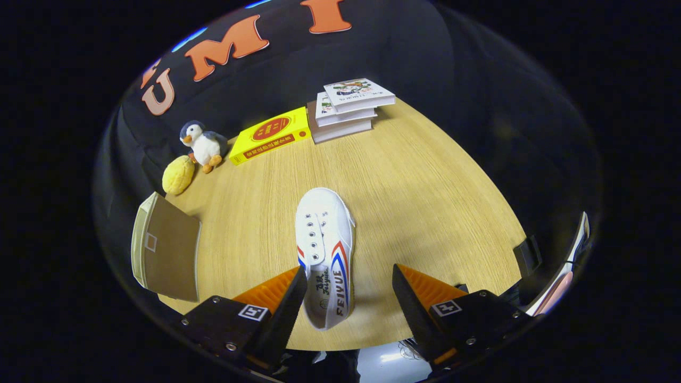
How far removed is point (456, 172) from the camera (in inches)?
11.43

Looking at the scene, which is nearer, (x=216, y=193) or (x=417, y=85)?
(x=216, y=193)

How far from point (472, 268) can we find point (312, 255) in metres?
0.22

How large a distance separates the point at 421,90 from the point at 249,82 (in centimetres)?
75.2

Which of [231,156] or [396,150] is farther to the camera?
[231,156]

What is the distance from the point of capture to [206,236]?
1.060 feet

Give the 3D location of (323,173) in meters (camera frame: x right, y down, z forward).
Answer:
(-0.048, -0.063, 0.366)

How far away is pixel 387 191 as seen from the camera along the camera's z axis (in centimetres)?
29.8

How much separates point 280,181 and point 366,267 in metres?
0.28

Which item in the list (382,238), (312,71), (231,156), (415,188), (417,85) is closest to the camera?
(382,238)

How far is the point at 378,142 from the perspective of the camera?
15.54 inches

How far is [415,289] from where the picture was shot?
9.5 centimetres

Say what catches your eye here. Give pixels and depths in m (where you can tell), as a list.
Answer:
- yellow book (271,136): 0.444 m
- yellow plush ball (178,174)
- wooden table (414,191): 0.285 m
- plush penguin (202,144): 0.419 m
- white canvas shoe (325,250): 0.191 m
- tan storage box (167,249)

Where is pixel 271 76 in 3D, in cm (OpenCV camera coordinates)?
(-29.5, -55.6, 47.9)

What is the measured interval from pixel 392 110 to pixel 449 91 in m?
0.41

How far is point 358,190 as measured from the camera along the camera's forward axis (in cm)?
31.6

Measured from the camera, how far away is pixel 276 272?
243 mm

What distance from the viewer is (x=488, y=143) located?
0.65 metres
